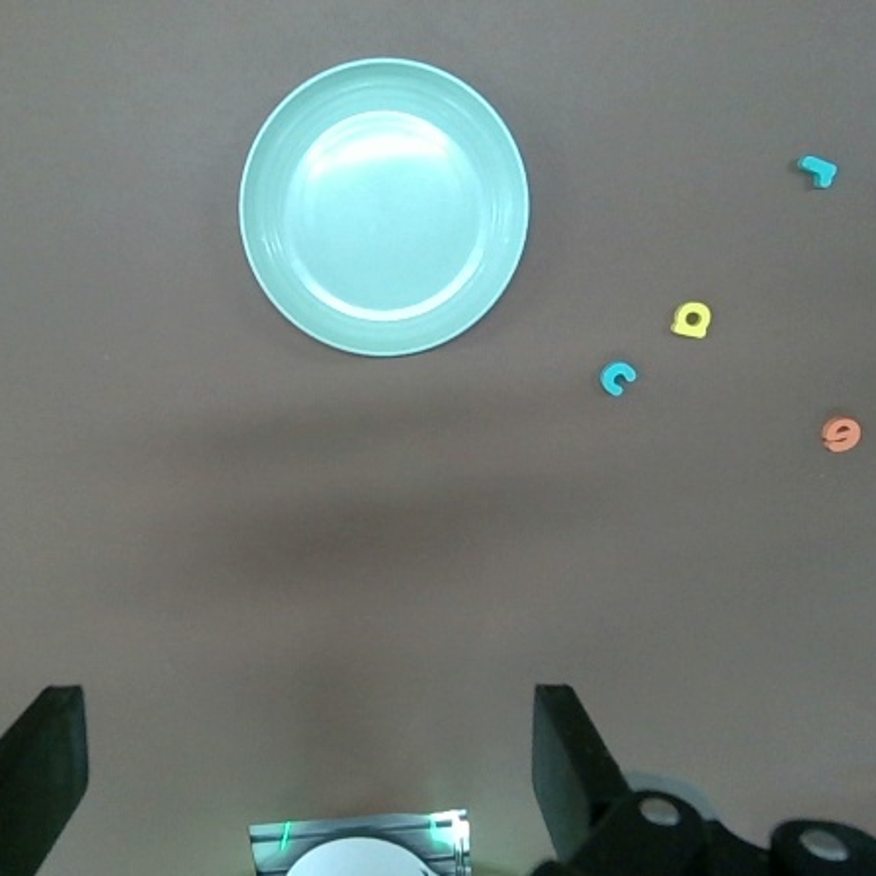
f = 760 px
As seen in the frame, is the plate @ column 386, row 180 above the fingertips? yes
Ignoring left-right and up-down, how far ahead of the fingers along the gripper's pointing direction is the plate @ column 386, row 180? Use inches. ~15.0 in
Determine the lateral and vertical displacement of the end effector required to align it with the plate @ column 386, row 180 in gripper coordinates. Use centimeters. 2.8 cm to the right / 19.3 cm up
